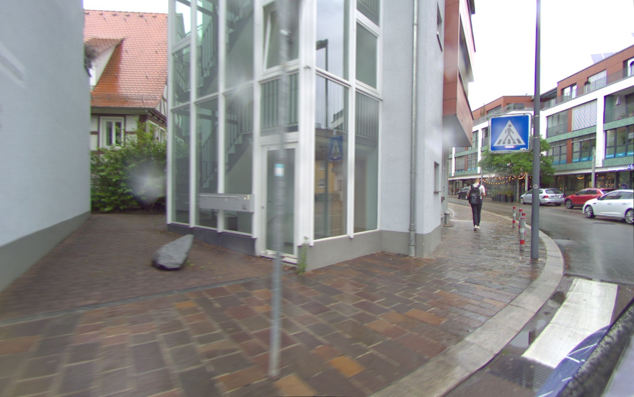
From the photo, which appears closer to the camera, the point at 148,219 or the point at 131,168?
the point at 148,219

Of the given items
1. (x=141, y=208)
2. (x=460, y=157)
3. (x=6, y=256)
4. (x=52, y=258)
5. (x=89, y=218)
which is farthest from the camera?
(x=460, y=157)

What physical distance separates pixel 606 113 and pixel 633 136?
320cm

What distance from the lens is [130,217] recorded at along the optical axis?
11.4 metres

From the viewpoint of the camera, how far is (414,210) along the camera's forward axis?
6955 millimetres

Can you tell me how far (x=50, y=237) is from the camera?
6191 mm

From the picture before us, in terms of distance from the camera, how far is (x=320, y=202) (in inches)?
352

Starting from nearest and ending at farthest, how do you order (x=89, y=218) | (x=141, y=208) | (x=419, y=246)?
(x=419, y=246)
(x=89, y=218)
(x=141, y=208)

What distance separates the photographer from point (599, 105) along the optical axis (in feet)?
94.0

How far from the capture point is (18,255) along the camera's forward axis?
466 centimetres

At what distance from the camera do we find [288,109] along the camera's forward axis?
255cm

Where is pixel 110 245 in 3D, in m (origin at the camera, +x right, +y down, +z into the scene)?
(-4.19, 1.01, 6.80)

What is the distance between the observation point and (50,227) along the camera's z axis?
20.2 ft

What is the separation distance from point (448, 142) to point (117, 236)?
12.1 meters

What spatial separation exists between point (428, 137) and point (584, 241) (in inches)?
248

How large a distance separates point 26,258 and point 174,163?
434 centimetres

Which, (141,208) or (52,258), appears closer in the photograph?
(52,258)

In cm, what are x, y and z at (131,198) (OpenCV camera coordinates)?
(-717, 17, 1300)

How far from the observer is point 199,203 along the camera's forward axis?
7.65 metres

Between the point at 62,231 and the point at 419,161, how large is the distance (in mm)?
7857

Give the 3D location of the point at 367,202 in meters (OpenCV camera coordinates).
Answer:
(1.32, 0.19, 7.90)

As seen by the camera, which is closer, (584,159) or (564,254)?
(564,254)

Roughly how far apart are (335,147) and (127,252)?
4.64 metres
